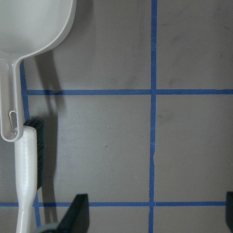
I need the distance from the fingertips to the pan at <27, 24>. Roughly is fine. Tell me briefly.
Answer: About 38 cm from the pan at <27, 24>.
